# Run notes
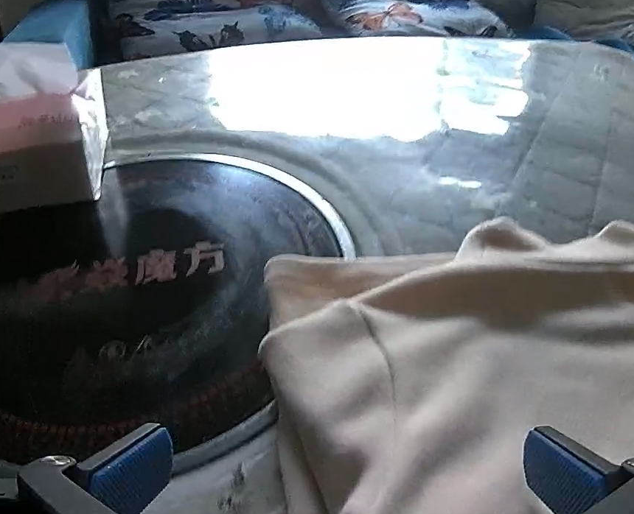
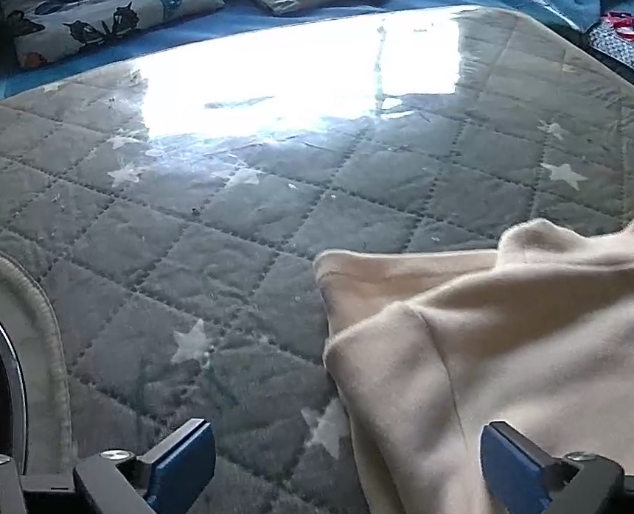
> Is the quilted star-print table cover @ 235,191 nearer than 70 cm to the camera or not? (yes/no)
Yes
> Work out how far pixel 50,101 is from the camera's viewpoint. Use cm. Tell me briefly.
Estimated at 40.1 cm.
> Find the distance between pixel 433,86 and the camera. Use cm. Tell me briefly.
Somewhere near 38.5 cm.
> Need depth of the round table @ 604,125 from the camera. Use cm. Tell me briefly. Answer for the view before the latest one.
It's roughly 40.5 cm from the lens.
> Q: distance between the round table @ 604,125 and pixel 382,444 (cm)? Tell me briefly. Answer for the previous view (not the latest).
roughly 37.2 cm
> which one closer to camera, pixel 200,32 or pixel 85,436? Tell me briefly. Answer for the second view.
Pixel 85,436 is nearer.
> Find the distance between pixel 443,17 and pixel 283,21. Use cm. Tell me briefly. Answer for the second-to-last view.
50.4 cm
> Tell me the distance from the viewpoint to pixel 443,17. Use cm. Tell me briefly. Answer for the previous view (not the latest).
Around 160.1 cm.
